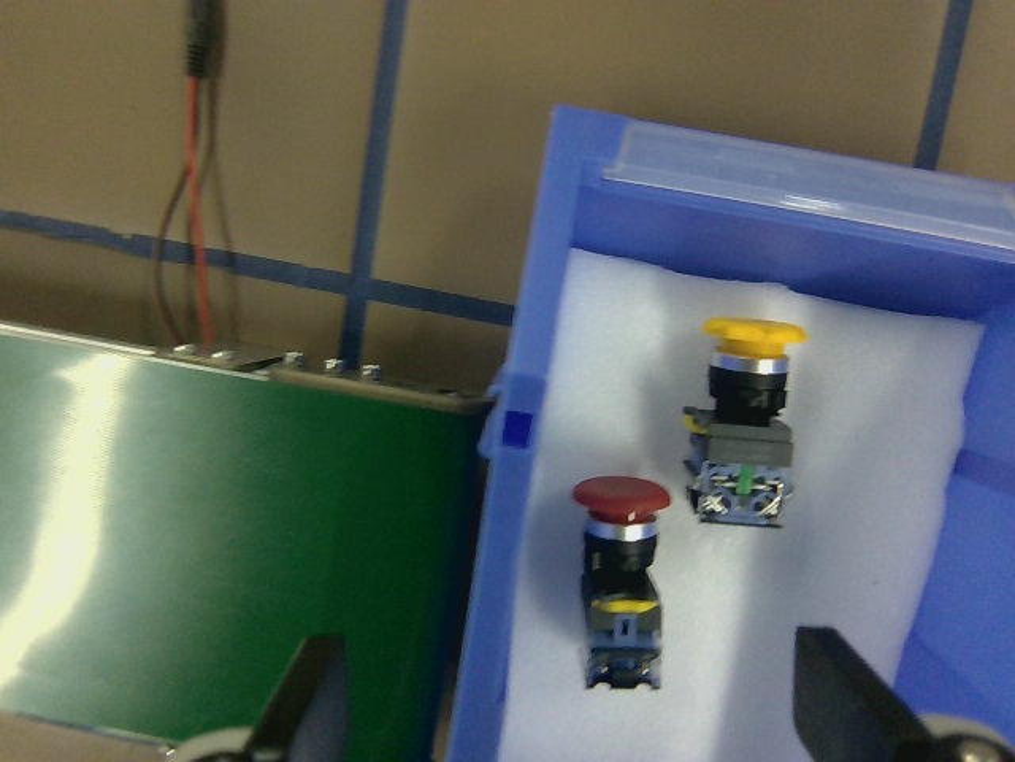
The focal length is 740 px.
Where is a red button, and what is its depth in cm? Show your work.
Position in the image: (614, 499)
Edge pixels: (574, 500), (670, 500)
Size in pixels = 670 - 574 = 96 px
Physical size ≈ 3.7 cm
Depth = focal length · physical size / size in pixels = 740 · 3.7 / 96 = 28.5 cm
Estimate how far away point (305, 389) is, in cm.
26.8
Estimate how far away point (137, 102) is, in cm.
32.8
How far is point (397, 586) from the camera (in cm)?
27.4
